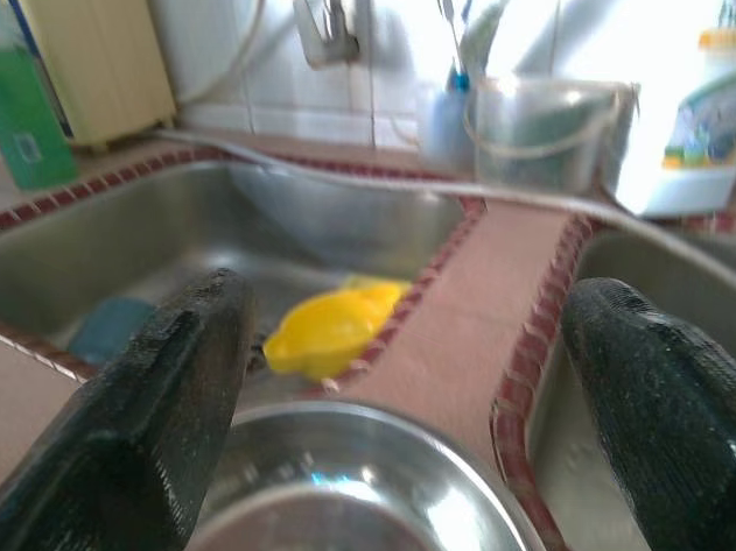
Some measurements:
What margin of depth does the spot at (371, 228) have over the spot at (488, 482) (cm)? Just the number.
=> 35.7
Looking at this photo, what's the depth of the spot at (402, 322) (cm)? Just the number.
=> 27.9
distance from camera to the spot at (258, 33) (cm)? Just the number.
=> 57.0
What's the distance to the spot at (338, 112) from the camera position (cm)? Just the number.
=> 57.3
depth of the spot at (6, 107)
(in cm) Just the number.
=> 45.6
Tell me the distance from the viewpoint to the spot at (167, 471). (in cm) Just the number.
=> 6.3
